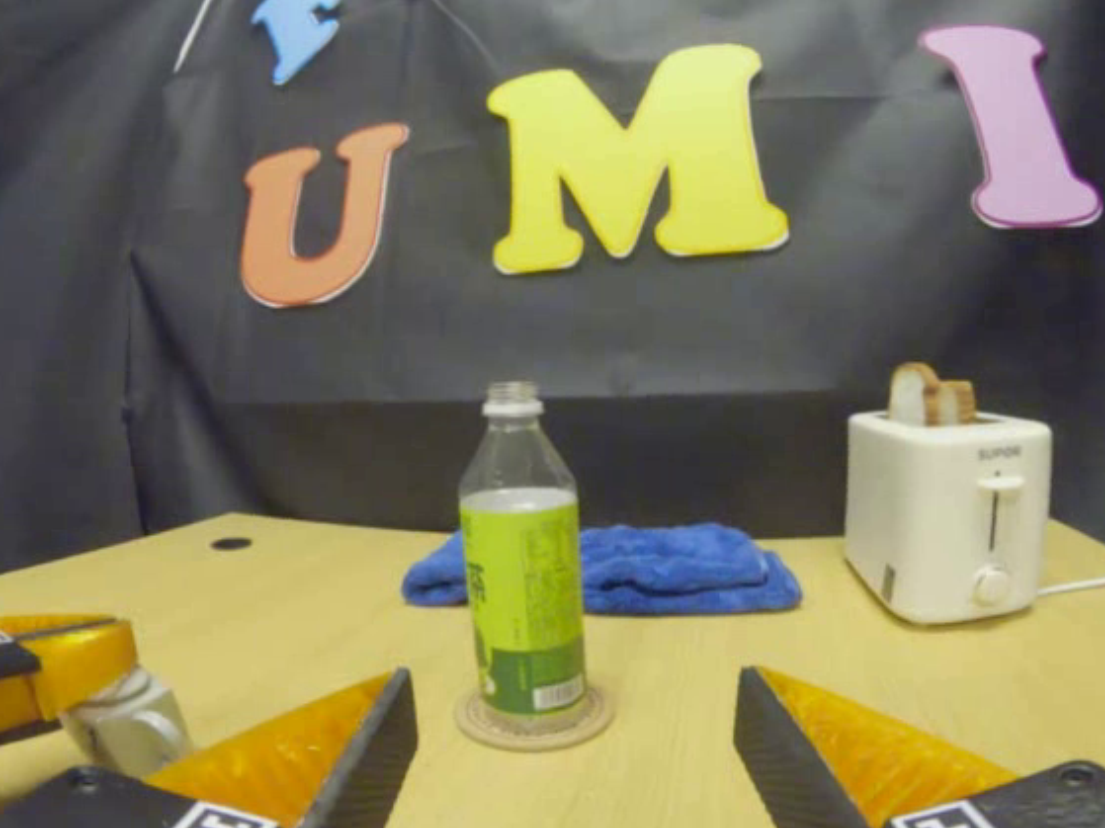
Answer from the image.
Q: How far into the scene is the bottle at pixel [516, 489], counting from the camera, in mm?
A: Approx. 314 millimeters.
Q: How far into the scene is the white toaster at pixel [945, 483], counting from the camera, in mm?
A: Approx. 383 millimeters.
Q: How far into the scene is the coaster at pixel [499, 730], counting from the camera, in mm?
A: Approx. 321 millimeters.
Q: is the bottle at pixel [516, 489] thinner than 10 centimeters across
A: Yes.
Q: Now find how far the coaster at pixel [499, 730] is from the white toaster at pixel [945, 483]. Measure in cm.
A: Approx. 34.1 centimeters.
